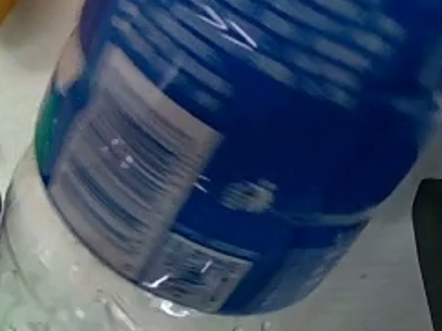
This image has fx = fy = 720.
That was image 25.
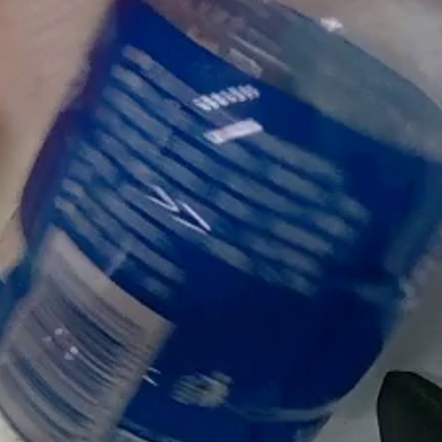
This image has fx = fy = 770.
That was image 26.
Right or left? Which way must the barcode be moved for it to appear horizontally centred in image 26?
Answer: Right.
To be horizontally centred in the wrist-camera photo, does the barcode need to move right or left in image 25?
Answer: Right.
